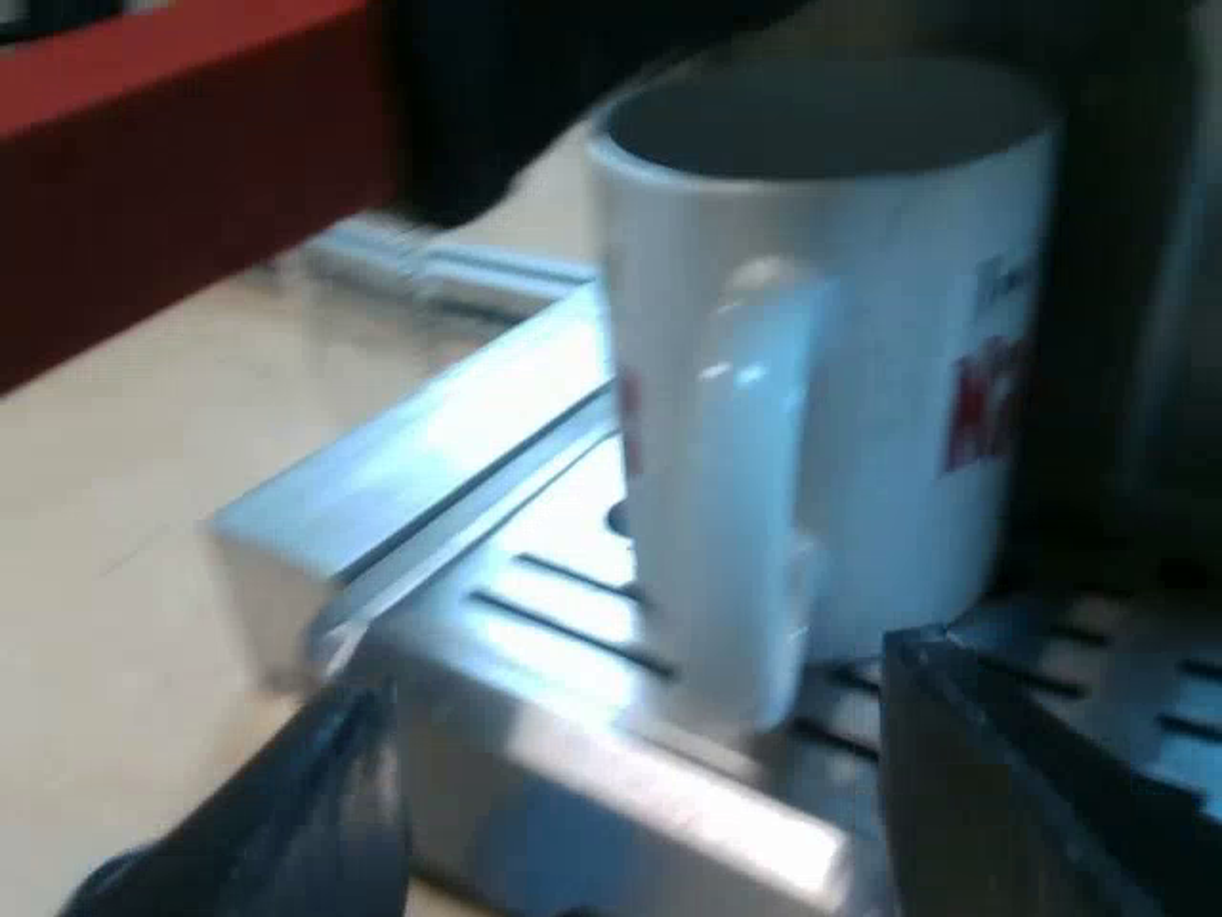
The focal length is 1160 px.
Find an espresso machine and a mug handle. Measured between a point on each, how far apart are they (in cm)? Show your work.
Espresso machine: pixel (443, 554), depth: about 26.9 cm
Mug handle: pixel (749, 574), depth: about 16.0 cm
Difference across the image: about 5.9 cm
Depth difference = 26.9 - 16.0 = 10.9 cm
Distance = sqrt(difference across the image^2 + depth difference^2) = sqrt(5.9^2 + 10.9^2) = 12.4 cm
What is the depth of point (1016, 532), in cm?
25.5
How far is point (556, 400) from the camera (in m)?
0.337
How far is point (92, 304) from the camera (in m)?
0.080
